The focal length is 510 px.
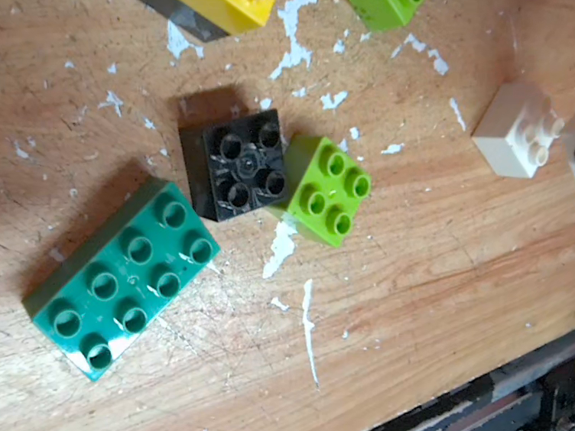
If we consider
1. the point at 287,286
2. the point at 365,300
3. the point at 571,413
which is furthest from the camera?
the point at 571,413

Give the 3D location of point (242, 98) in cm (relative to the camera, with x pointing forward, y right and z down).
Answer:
(20.8, -1.9, -4.2)

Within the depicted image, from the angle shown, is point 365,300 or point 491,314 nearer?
point 365,300

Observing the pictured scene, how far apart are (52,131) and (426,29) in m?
0.178

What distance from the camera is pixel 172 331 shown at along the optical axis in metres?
0.201

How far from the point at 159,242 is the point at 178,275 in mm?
14

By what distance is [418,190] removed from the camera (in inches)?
10.86

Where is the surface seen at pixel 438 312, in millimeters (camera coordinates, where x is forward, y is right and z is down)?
(300, 80, 52)

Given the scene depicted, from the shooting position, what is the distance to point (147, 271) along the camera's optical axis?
0.172m

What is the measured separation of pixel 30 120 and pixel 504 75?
0.241 m

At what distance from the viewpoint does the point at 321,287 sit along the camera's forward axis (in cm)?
24.6

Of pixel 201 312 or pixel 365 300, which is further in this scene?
pixel 365 300

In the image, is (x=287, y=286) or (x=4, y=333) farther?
(x=287, y=286)

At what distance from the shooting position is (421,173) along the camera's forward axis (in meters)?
0.275

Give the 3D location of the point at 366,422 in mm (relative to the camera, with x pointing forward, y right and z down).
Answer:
(278, 41, 104)

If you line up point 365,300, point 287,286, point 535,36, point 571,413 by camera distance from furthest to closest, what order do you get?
point 571,413 → point 535,36 → point 365,300 → point 287,286

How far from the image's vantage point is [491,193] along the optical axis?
31.1 centimetres

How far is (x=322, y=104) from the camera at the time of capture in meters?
0.232

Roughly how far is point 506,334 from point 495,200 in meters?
0.084

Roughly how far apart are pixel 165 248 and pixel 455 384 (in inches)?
8.54

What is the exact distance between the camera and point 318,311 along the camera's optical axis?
24.7 centimetres

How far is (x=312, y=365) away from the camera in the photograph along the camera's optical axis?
25.0 cm

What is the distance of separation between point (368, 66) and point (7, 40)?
15.1cm
